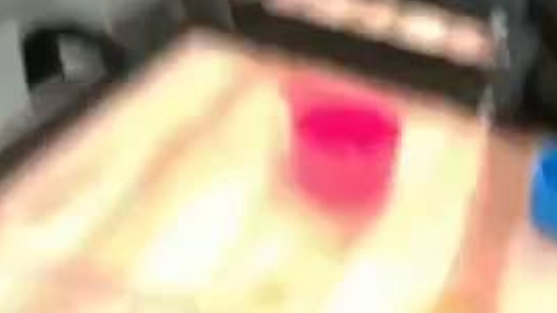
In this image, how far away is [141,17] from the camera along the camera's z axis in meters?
0.694

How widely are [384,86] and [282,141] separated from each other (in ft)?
0.476

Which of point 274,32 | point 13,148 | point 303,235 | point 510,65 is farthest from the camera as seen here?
point 274,32

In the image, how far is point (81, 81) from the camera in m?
0.619

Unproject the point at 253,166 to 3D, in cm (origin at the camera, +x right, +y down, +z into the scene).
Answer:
(-1.7, 0.9, 55.5)

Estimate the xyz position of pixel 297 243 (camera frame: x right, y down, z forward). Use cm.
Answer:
(1.5, 6.2, 48.4)

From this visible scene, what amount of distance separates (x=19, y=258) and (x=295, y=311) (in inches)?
7.04

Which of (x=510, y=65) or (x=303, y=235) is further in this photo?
(x=510, y=65)

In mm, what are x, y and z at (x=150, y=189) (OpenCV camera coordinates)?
(-92, 26, 527)

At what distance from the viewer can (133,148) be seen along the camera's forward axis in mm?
566

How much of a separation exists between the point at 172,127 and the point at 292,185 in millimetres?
119

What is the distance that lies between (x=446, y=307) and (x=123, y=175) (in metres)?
0.262

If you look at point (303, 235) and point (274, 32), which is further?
point (274, 32)

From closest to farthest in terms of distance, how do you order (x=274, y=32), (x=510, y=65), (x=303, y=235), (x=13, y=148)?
1. (x=303, y=235)
2. (x=13, y=148)
3. (x=510, y=65)
4. (x=274, y=32)

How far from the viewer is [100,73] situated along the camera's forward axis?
62.8 centimetres

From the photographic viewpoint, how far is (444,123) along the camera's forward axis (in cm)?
62.4

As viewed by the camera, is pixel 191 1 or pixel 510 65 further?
pixel 191 1

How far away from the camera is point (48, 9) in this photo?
2.537m

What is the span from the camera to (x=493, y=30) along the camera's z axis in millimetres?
768

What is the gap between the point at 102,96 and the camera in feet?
2.026

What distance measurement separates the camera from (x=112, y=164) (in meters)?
0.547

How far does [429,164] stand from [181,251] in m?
0.225

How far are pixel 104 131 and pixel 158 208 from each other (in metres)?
0.104
